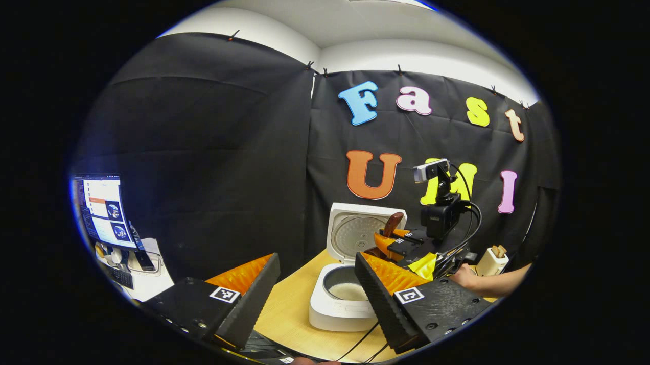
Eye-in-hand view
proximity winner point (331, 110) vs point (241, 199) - Point (241, 199).
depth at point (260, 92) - 704 millimetres.
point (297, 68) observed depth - 856 millimetres.
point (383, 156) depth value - 844 millimetres.
